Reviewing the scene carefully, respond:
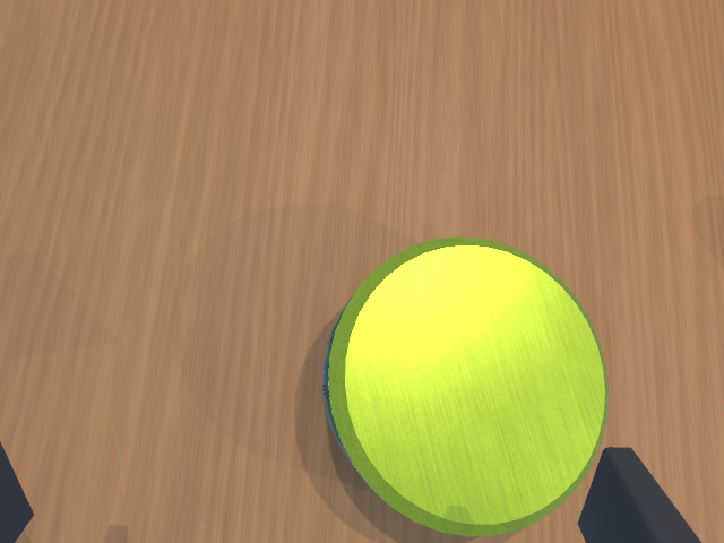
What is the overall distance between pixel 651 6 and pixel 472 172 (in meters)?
0.130

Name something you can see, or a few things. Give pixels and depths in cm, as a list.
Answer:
- can (466, 386): 13.4 cm

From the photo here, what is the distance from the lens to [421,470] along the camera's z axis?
12.7cm

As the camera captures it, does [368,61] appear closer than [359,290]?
No

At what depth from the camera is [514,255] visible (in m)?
0.145

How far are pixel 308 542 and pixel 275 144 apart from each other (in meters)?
0.138

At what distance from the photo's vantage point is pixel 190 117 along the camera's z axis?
0.581 ft

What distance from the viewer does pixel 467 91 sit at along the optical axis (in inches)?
7.79

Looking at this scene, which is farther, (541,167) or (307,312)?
(541,167)

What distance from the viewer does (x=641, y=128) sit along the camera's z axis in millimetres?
207

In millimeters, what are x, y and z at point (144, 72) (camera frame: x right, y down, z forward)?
(-82, -74, 178)

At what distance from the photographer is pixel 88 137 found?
0.170 metres

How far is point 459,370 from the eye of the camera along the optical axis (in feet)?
0.441

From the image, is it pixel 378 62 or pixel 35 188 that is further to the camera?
pixel 378 62

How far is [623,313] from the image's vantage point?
0.185m

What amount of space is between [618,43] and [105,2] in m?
0.217

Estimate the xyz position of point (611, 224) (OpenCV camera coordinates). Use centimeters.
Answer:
(10.1, -1.9, 19.3)

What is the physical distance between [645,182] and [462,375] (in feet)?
0.430
